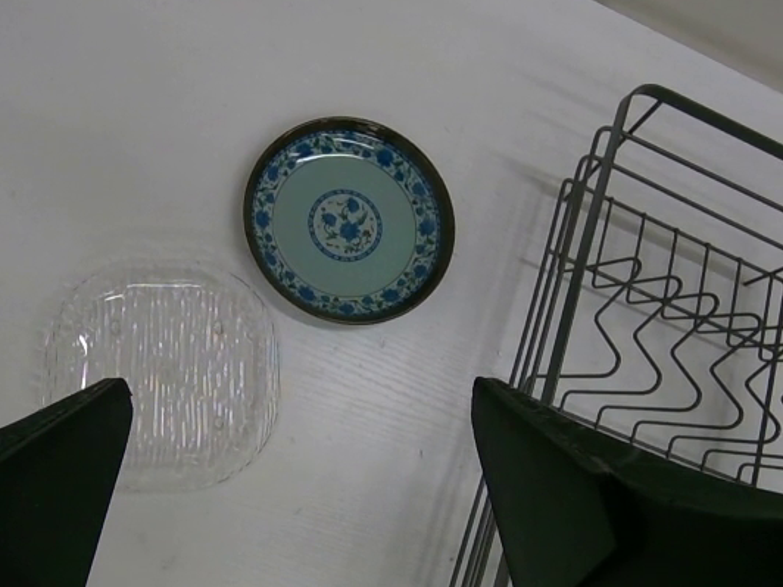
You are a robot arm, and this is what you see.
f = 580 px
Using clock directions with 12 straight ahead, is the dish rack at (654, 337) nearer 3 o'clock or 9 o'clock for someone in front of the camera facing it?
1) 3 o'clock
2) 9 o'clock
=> 2
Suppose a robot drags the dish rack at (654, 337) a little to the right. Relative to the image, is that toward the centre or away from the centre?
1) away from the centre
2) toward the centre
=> 1
